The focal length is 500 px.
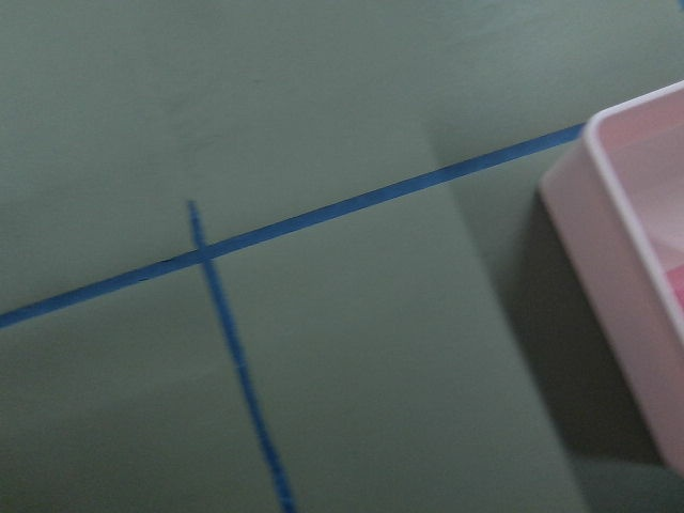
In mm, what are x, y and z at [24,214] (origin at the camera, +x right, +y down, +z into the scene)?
(-235, -33, 366)

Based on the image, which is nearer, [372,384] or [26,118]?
[372,384]

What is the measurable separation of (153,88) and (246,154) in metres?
0.09

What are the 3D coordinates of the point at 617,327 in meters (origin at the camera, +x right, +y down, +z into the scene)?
(0.182, 0.045, 0.329)

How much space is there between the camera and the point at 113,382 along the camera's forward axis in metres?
0.35

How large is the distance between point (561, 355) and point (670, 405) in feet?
0.23

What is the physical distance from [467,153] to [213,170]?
186mm

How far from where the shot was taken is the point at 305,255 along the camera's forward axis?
35.8 centimetres

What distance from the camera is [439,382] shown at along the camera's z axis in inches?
13.70

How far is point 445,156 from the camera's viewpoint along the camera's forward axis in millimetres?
361

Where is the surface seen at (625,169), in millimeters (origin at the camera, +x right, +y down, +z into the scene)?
(203, -65, 356)

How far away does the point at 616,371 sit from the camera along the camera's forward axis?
345 mm

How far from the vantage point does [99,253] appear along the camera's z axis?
0.36m

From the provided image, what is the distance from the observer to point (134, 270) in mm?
360

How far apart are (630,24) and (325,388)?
1.140 feet

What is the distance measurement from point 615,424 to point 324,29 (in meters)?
0.35

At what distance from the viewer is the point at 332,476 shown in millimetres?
346

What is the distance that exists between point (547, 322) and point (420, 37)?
22.6 cm

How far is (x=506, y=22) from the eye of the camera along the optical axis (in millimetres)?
368

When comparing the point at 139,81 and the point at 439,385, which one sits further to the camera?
the point at 139,81
